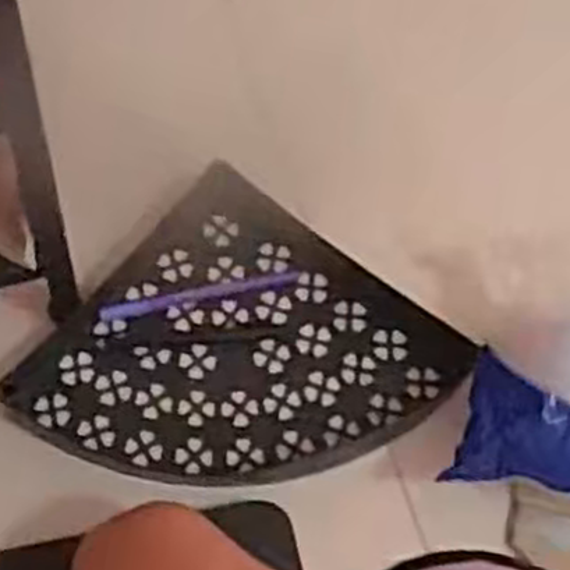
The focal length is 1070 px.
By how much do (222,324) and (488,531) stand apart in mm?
253

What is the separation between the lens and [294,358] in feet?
2.722

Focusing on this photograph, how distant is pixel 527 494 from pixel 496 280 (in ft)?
0.521

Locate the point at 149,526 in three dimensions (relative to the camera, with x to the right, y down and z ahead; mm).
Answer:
(-80, 144, 626)

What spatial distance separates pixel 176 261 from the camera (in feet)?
2.799

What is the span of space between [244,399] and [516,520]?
21.8 cm

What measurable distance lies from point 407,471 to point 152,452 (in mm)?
192

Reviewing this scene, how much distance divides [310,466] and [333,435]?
3.0cm

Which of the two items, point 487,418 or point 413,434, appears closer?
point 487,418

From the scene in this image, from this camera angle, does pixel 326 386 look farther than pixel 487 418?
Yes

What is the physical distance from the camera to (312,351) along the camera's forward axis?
0.832 metres

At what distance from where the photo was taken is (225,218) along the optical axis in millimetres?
857

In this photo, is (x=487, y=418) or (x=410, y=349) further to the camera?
(x=410, y=349)

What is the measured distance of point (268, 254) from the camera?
33.46 inches

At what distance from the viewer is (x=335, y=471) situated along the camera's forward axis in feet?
2.629

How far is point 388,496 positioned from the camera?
798 mm

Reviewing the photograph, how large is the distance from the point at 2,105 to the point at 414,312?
357mm

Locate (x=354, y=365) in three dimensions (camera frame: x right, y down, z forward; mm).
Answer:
(53, 63, 830)

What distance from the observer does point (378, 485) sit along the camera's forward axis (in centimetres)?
80.1

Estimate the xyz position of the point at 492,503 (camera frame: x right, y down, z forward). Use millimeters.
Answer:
(153, 162, 794)

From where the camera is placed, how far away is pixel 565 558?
77.3cm
